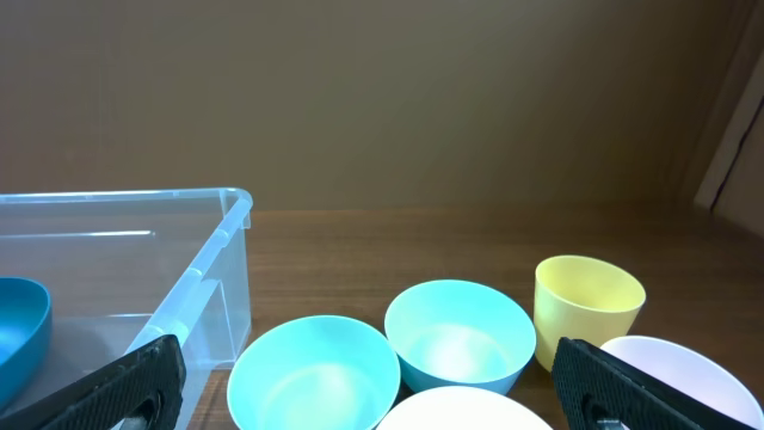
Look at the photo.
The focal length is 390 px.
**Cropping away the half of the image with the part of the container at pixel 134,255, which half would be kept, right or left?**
Right

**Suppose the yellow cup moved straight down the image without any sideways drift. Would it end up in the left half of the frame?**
No

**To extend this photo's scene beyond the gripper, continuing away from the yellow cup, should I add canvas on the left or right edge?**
Left

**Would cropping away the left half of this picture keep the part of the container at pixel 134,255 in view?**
No

